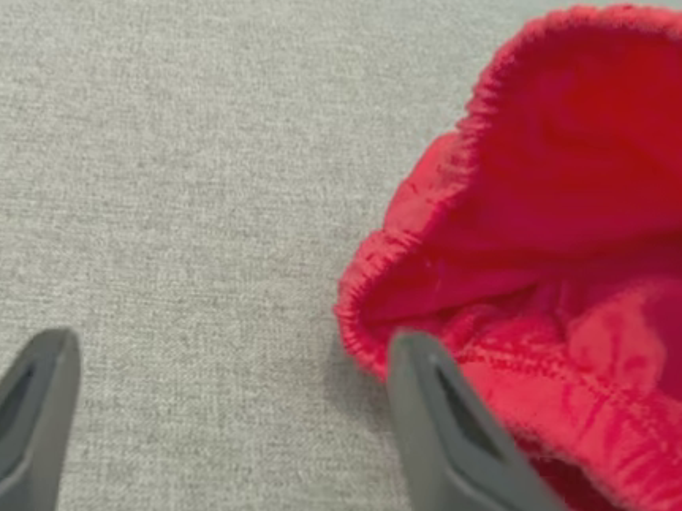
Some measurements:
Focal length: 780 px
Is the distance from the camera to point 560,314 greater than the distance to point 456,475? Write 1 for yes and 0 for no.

1

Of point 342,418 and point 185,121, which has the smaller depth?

Point 342,418 is closest.

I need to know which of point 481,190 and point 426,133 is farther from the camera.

The more distant is point 426,133.

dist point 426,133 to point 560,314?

About 4.0 inches.

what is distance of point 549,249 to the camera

It's 6.5 inches away.

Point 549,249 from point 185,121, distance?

4.7 inches or so.

